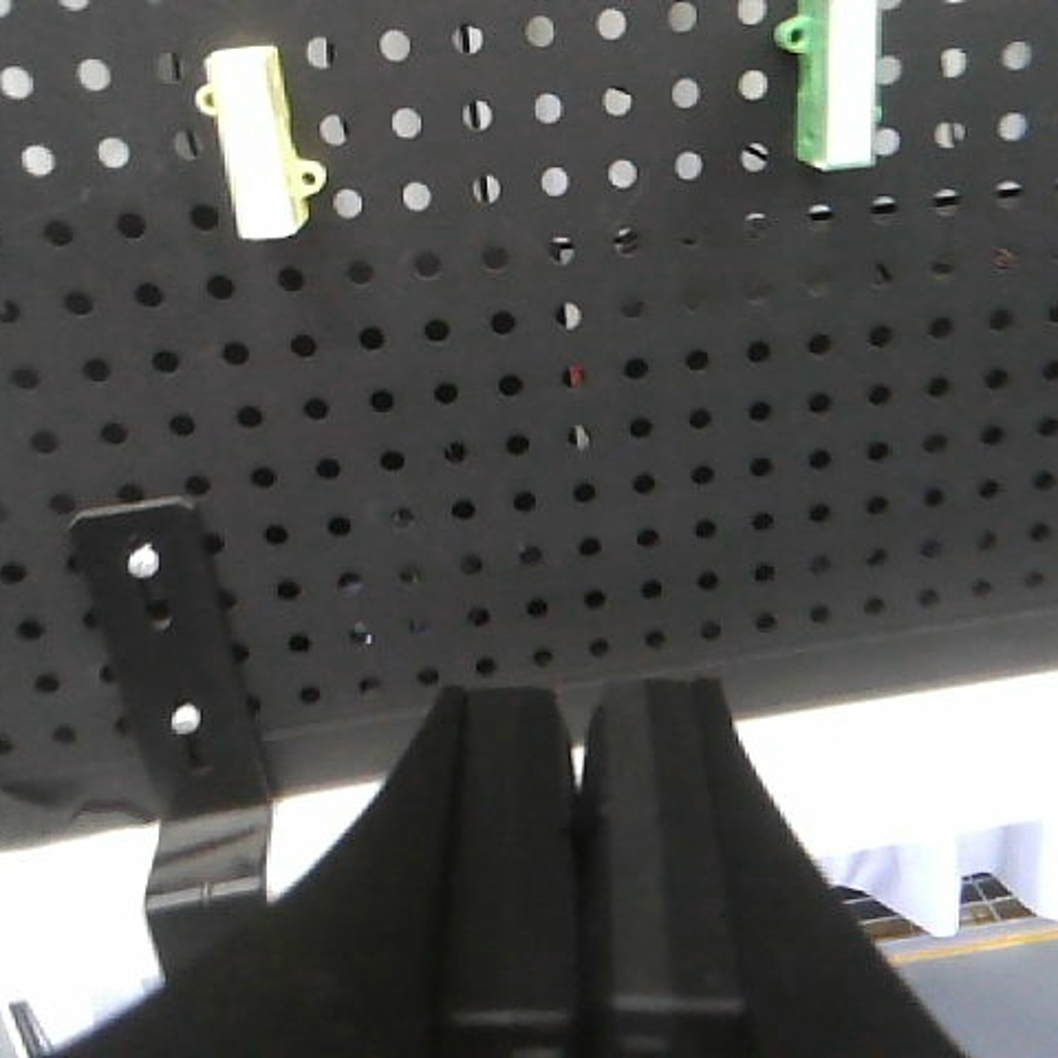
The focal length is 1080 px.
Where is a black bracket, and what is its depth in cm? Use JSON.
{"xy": [181, 664], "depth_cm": 27.8}
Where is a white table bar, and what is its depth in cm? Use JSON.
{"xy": [1045, 730], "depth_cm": 31.3}
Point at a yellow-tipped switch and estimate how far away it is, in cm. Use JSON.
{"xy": [261, 144], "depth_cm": 22.9}
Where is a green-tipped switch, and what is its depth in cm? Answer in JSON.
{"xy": [838, 82], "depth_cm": 24.1}
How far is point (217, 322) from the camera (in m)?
0.25
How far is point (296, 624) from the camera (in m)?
0.28
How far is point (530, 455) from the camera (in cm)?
28.0
